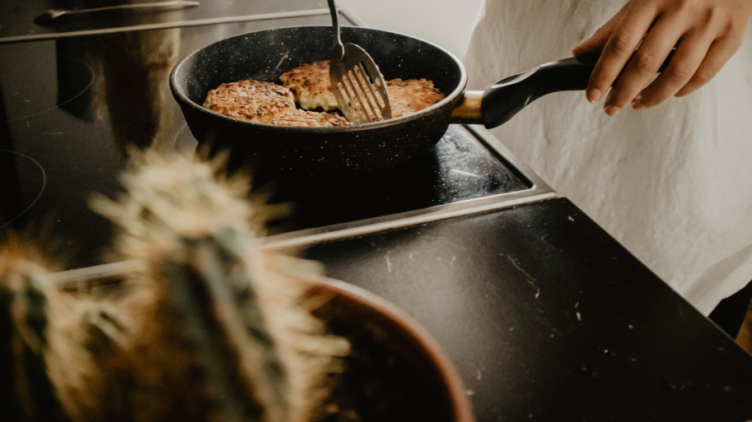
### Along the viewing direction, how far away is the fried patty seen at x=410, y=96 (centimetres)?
58.3

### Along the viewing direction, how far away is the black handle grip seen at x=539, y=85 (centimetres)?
46.4

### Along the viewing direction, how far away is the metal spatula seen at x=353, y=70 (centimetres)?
58.8

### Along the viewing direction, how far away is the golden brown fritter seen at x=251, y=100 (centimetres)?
57.2

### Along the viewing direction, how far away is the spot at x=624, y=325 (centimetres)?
36.2

